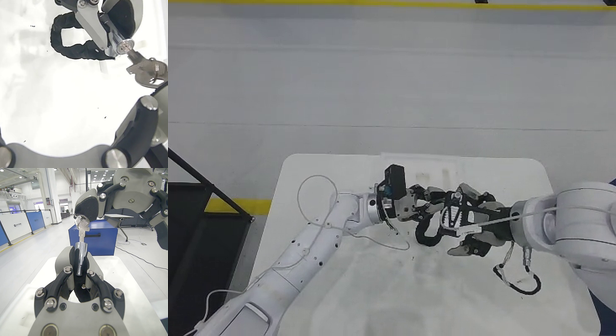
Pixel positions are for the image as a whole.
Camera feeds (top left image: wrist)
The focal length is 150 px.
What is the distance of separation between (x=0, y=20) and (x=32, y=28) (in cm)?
8.2

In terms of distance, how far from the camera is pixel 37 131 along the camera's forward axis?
18.54 inches

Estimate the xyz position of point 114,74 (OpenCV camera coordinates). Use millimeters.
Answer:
(94, -32, 501)

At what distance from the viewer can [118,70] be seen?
1.511 ft

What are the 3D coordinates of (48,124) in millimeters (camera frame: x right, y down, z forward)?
(-110, 118, 475)

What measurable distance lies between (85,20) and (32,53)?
0.963ft

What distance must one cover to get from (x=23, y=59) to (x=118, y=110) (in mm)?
349

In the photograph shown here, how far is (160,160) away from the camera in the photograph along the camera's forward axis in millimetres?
83

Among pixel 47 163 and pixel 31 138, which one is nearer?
pixel 47 163

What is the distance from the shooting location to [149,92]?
56.3cm

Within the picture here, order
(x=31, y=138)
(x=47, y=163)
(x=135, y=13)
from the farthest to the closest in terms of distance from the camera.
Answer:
1. (x=31, y=138)
2. (x=135, y=13)
3. (x=47, y=163)

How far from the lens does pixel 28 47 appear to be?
392 mm

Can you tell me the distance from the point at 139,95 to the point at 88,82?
0.635ft

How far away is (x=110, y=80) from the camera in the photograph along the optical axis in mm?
503

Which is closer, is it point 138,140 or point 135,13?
point 138,140

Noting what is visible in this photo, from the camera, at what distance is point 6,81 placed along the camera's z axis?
1.311 feet

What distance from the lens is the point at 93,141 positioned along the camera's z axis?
1.787 ft
